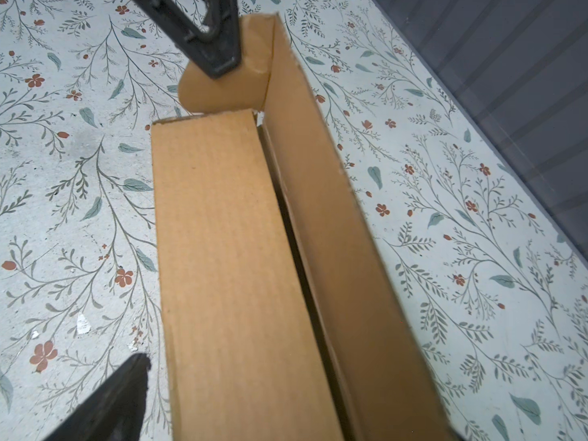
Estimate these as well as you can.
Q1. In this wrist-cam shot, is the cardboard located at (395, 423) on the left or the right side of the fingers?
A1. right

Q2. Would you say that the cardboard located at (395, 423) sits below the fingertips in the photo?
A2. Yes.

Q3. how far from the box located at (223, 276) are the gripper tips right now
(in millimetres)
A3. I'd put it at 35 mm.

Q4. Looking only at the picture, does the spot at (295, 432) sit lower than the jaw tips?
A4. Yes.

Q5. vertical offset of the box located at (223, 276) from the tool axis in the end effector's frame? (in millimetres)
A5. It's 34 mm up.

